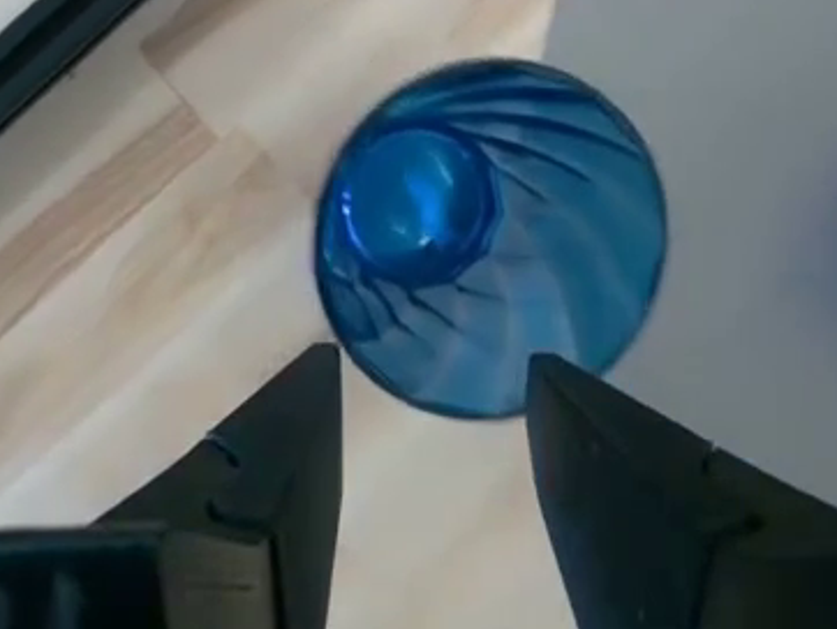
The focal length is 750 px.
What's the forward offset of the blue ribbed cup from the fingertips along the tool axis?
7.9 centimetres

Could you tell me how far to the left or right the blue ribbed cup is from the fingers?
2.0 centimetres to the right

